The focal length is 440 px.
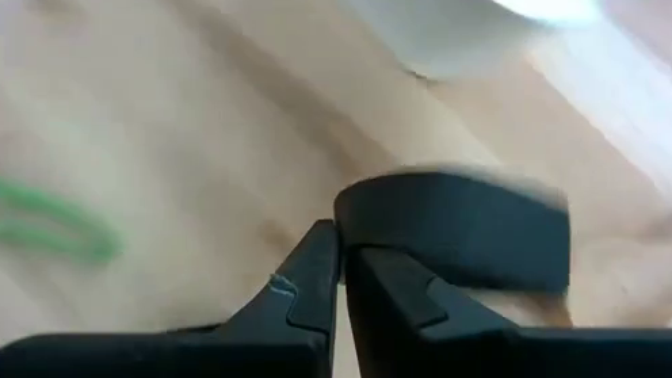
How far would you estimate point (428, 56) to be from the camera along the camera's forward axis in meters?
0.17

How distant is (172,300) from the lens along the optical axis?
177 mm

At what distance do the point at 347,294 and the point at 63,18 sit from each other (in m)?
0.17

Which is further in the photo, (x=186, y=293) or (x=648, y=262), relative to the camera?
(x=648, y=262)

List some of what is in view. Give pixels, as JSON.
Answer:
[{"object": "black band", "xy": [454, 228]}]

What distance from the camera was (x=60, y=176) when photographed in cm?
17.4

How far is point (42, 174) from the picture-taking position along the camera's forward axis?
0.568 ft

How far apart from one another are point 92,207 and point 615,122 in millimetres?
233

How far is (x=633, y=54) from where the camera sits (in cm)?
21.2

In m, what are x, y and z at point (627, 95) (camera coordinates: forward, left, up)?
(0.210, -0.134, 0.043)

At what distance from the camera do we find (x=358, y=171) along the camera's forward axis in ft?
0.63

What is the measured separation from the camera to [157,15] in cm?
18.4

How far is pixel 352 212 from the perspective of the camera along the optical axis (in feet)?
0.34

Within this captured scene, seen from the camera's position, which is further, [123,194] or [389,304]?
[123,194]

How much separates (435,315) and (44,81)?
0.19 m

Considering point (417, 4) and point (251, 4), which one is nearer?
point (417, 4)

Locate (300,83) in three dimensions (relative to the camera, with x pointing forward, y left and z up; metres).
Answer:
(0.190, 0.016, 0.046)

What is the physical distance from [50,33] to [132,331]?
13.0 cm
